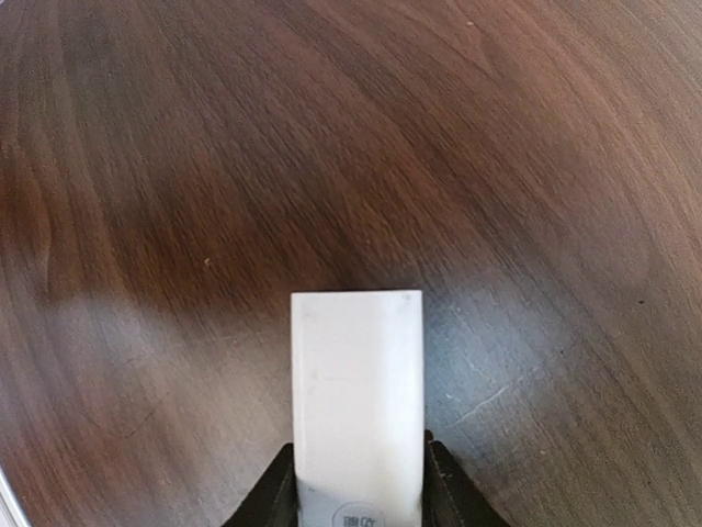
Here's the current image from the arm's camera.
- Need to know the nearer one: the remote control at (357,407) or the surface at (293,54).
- the remote control at (357,407)
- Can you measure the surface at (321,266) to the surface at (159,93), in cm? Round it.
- 10 centimeters
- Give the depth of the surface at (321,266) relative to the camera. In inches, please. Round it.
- 4 inches
